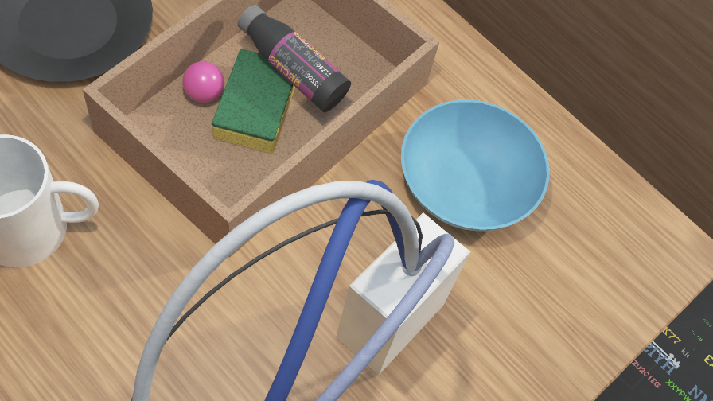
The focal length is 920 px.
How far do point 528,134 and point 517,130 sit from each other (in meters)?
0.014

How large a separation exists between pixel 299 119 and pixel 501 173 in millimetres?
221

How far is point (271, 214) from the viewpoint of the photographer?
0.578m

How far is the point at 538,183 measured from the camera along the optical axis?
36.74 inches

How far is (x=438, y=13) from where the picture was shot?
3.499ft

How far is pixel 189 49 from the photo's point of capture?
961 mm

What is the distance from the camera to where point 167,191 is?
0.894 m

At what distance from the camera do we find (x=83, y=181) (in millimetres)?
912

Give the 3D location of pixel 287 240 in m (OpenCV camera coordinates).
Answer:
(-0.048, 0.028, 0.640)

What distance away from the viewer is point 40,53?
0.974 meters

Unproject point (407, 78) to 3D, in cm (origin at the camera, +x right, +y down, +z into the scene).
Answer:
(5.3, -12.6, 94.9)

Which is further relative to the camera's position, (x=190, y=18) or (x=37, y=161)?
(x=190, y=18)

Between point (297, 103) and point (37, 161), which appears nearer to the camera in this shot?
point (37, 161)

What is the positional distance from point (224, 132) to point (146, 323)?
210 millimetres

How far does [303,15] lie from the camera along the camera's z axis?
1.039m

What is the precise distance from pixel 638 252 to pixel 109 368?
21.06 inches

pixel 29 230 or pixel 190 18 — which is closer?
pixel 29 230

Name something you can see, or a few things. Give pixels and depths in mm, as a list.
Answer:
- bowl (474, 165): 967 mm
- mug (40, 216): 811 mm
- sponge (253, 103): 939 mm
- ball (203, 82): 934 mm
